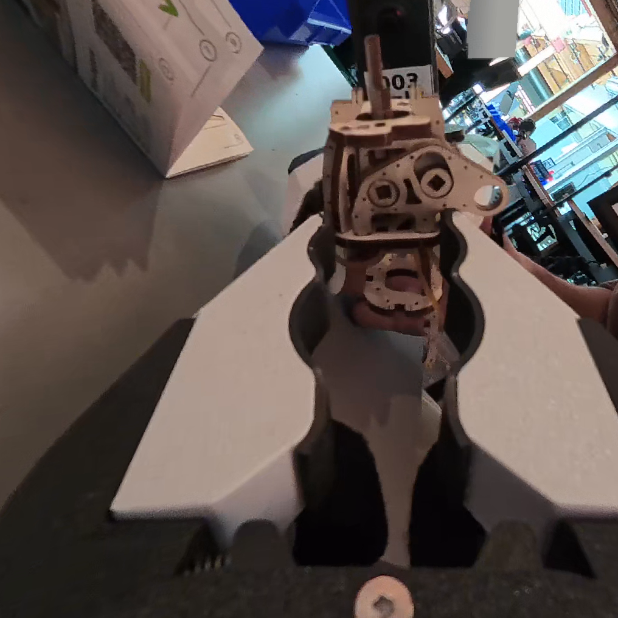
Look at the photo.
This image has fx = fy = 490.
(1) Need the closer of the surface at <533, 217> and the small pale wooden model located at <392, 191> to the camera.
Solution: The small pale wooden model located at <392, 191>.
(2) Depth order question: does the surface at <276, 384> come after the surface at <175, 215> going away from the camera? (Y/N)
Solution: N.
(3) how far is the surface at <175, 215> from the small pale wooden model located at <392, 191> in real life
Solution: 11.6 cm.
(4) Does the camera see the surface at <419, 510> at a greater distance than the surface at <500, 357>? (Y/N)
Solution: Y.
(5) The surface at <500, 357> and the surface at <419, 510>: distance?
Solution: 18.1 cm.
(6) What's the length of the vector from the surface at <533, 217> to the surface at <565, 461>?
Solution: 377.6 cm.
